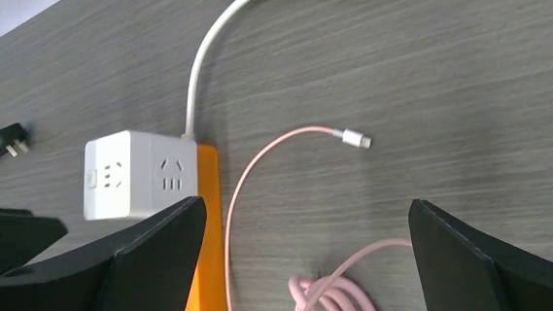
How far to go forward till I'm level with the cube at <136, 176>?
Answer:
Along the gripper's pointing direction, the cube at <136, 176> lies ahead of the fingertips by 7.3 centimetres.
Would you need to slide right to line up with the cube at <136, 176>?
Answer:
no
